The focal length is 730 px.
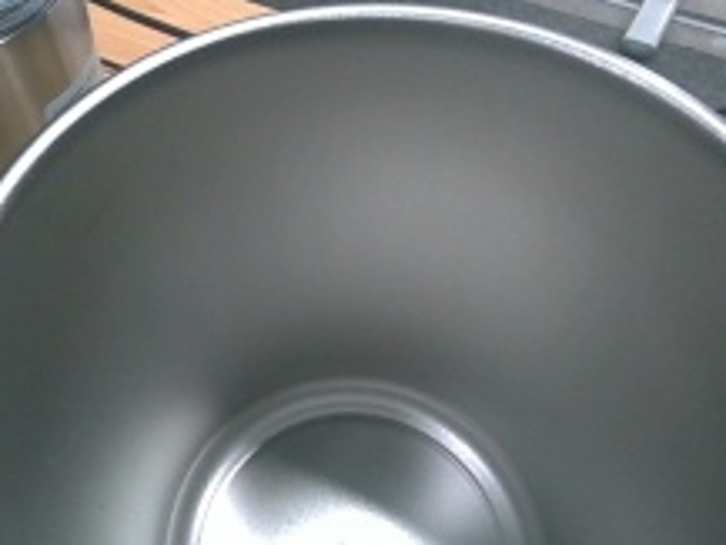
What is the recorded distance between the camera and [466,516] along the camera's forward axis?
0.351ft

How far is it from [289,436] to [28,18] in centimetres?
15.3

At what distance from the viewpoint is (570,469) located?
0.328 feet

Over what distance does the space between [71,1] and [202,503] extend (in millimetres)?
168

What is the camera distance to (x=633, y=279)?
8.9 centimetres

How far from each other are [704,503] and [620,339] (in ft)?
0.067

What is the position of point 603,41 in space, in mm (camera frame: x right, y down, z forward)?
(513, -497, 1598)

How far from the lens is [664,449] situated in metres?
0.088

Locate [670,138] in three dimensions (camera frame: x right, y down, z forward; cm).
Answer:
(3.3, -1.5, 8.1)

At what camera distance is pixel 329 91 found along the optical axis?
0.288 feet

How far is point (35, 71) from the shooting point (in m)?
0.203

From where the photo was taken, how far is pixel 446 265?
0.331 feet

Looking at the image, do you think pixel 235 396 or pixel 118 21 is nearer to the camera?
pixel 235 396

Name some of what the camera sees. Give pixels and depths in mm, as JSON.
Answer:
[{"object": "cup", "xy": [399, 362], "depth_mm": 111}]

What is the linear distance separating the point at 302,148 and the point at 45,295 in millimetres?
36

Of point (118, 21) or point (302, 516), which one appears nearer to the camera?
point (302, 516)

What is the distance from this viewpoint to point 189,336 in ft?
0.315
